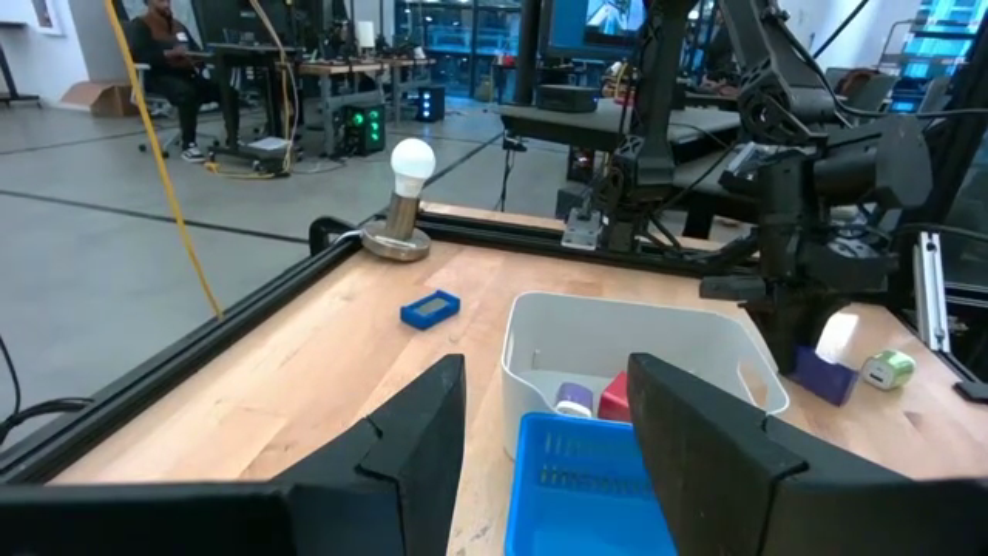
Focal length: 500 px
How far are the gripper fingertips from the blue ribbed basket near <584, 504> in m? Just the number.
Answer:
0.265
